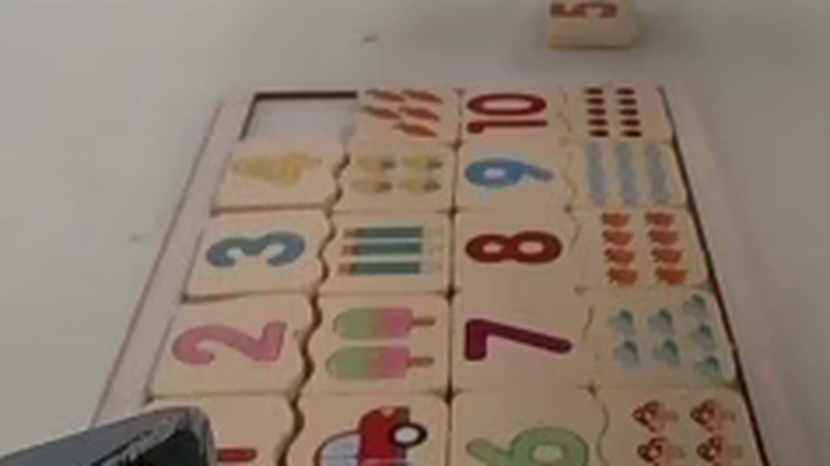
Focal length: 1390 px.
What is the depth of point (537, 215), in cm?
32.0
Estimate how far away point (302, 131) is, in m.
0.367
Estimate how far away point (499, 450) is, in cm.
24.5
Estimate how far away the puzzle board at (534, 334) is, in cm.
28.0
